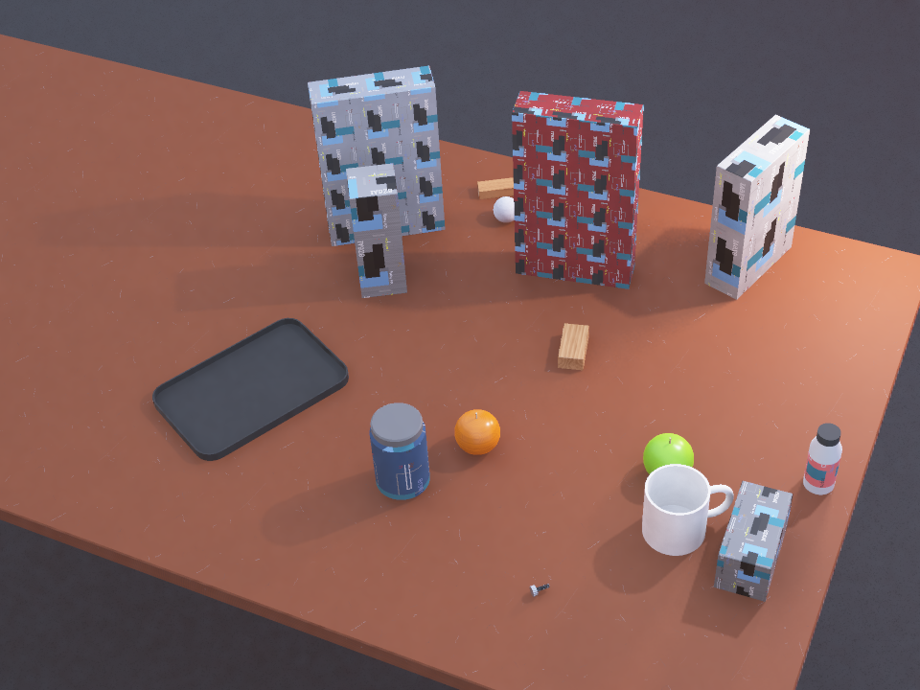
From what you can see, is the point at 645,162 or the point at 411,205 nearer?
the point at 411,205

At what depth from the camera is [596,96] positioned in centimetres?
403.2

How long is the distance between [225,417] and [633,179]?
2.248 ft

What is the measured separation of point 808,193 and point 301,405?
6.581ft

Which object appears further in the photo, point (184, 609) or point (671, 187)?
point (671, 187)

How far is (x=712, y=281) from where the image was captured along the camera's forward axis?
7.375 ft

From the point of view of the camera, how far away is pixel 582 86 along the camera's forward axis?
4.07 m

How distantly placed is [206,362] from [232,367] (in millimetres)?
39

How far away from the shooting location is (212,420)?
2105 millimetres

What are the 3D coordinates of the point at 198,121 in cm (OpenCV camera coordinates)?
(-47.1, -40.4, 262.0)

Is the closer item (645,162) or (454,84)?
(645,162)

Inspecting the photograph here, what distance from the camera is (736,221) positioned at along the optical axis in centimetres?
213.7

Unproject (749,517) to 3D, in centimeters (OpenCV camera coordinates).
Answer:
(37.0, 22.1, 185.5)

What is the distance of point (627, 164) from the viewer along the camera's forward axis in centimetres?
209.0

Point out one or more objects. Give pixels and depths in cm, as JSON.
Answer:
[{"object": "block", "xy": [573, 346], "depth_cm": 214.7}, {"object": "box", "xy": [576, 188], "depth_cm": 214.5}]

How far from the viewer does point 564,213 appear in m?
2.19

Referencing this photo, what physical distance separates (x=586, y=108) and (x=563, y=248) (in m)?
0.25

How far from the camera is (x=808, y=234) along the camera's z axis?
7.657ft
